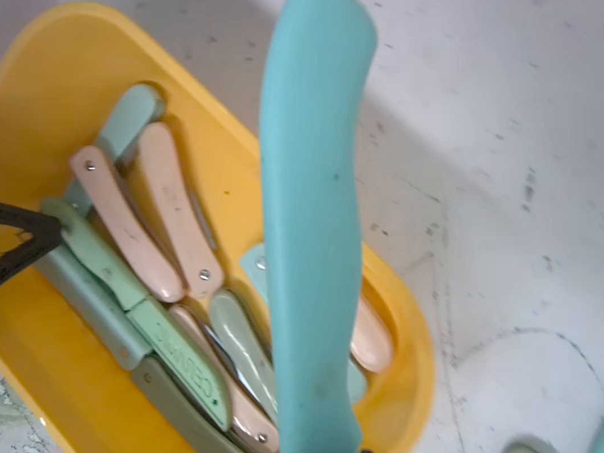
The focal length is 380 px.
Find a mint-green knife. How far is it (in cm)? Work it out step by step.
Position in the image: (181, 357)
Opposite edges: (52, 198), (231, 417)
Span in the image = sqrt((231 - 52)^2 + (417 - 198)^2) = 283 px
Real span ≈ 16.3 cm
Distance = focal length * real span / span in the image = 380 * 16.3 / 283 = 21.9 cm
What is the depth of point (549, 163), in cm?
18.7
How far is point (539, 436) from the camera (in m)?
0.194
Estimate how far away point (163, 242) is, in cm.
23.0
